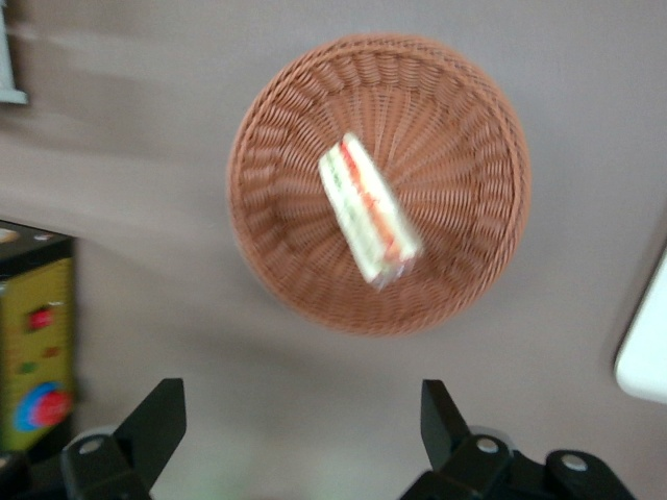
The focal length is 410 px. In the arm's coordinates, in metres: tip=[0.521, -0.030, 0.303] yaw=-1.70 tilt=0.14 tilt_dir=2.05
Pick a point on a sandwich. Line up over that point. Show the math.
Sandwich: at (367, 215)
Where the gripper would land: (355, 235)
Offset right in the picture: about 0.017 m
Offset up in the picture: about 0.038 m
Picture right, in the arm's axes = (cos(yaw), sin(yaw)) = (cos(-1.70), sin(-1.70)) = (-0.129, -0.992)
Picture up, in the arm's axes = (-sin(yaw), cos(yaw)) = (0.992, -0.129)
Move = offset right * picture right + offset up * picture up = 0.017 * (-0.129, -0.992) + 0.038 * (0.992, -0.129) = (0.036, -0.022) m
Goal = tip + move = (0.521, -0.030) + (0.036, -0.022) = (0.557, -0.052) m
Distance to move = sqrt(0.036^2 + (-0.022)^2) = 0.042 m
Lined up before the move (within 0.02 m)? 0.042 >= 0.02, so no
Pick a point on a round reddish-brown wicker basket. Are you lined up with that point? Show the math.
Round reddish-brown wicker basket: at (460, 136)
Where the gripper would land: (355, 235)
Offset right in the picture: about 0.108 m
Offset up in the picture: about 0.105 m
Picture right, in the arm's axes = (cos(yaw), sin(yaw)) = (cos(-1.70), sin(-1.70)) = (-0.129, -0.992)
Picture up, in the arm's axes = (-sin(yaw), cos(yaw)) = (0.992, -0.129)
Move = offset right * picture right + offset up * picture up = 0.108 * (-0.129, -0.992) + 0.105 * (0.992, -0.129) = (0.090, -0.121) m
Goal = tip + move = (0.521, -0.030) + (0.090, -0.121) = (0.611, -0.151) m
Distance to move = sqrt(0.090^2 + (-0.121)^2) = 0.151 m
Lined up (within 0.02 m)? 0.151 >= 0.02, so no
